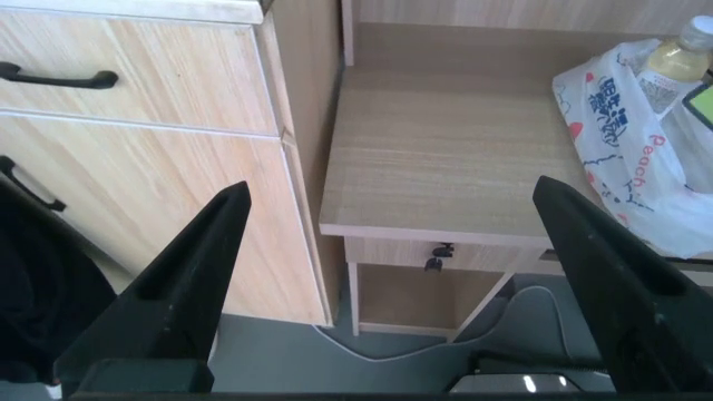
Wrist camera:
<question>How far does the bag near (625, 123) lie from the point of view of this shot (inches)?</question>
<answer>17.4</answer>
<question>How far does pixel (293, 147) lie from the point of view of this shot (inches)?</question>
<answer>17.0</answer>
<question>How far does pixel (509, 359) lie from the point of view of this shot (inches)?</question>
<answer>39.9</answer>
<question>How far does pixel (624, 56) lie from the point of view of this shot (inches)?</question>
<answer>19.8</answer>
<question>How far does pixel (598, 328) lie from the point of view of this shot (inches)?</question>
<answer>3.8</answer>
<question>How far does pixel (135, 195) lie from the point of view of this shot (inches)?</question>
<answer>21.4</answer>
<question>Length of the straight line joining the bag near (625, 123) and pixel (410, 372) (inches)?</question>
<answer>31.6</answer>
